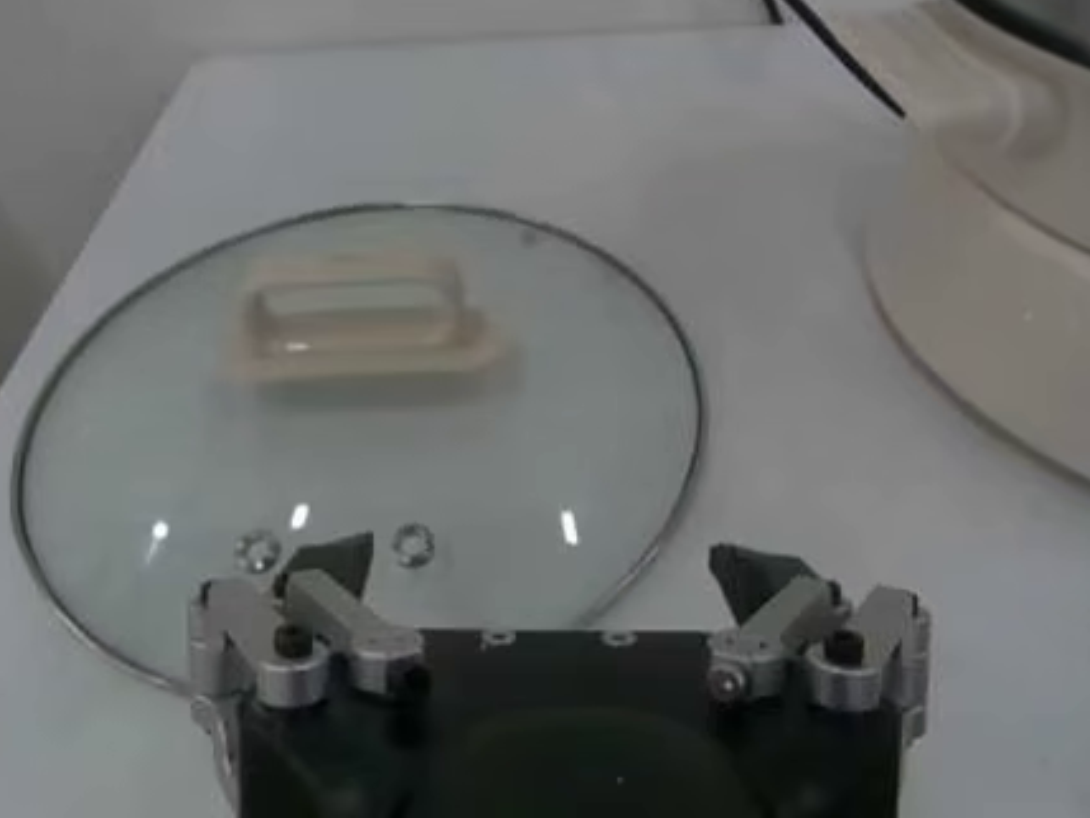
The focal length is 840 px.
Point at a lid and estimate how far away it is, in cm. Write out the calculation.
Location: (407, 374)
Edge pixels: (17, 489), (697, 377)
Span in pixels = sqrt((697 - 17)^2 + (489 - 377)^2) = 689 px
True span ≈ 26.7 cm
Distance = focal length * true span / span in pixels = 840 * 26.7 / 689 = 32.6 cm
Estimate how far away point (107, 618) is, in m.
0.271
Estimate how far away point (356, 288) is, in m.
0.319
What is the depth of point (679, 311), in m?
0.381
